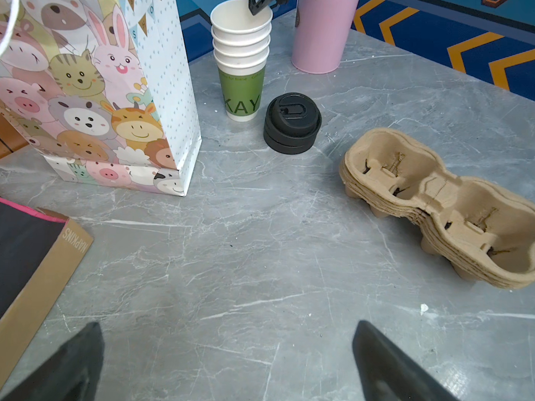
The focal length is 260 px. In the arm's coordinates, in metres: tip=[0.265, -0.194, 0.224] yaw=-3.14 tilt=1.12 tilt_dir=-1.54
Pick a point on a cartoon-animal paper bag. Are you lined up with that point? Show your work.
Cartoon-animal paper bag: at (89, 83)
Spot straight below the gripper: (239, 376)
Error right in the image ~ -0.138 m
Error up in the image ~ 0.211 m
Image right, in the arm's axes = (cos(yaw), sin(yaw)) = (cos(-3.14), sin(-3.14)) = (-1.000, -0.002)
Image up, in the arm's axes = (-sin(yaw), cos(yaw)) = (0.002, -1.000)
Move = error right * image right + error up * image up = -0.138 * (-1.000, -0.002) + 0.211 * (0.002, -1.000) = (0.138, -0.211) m
New position = tip + move = (0.265, -0.194) + (0.138, -0.211) = (0.403, -0.405) m
Length of the move = sqrt(0.138**2 + (-0.211)**2) = 0.252 m
Lined up (within 0.02 m)? 0.252 >= 0.02, so no
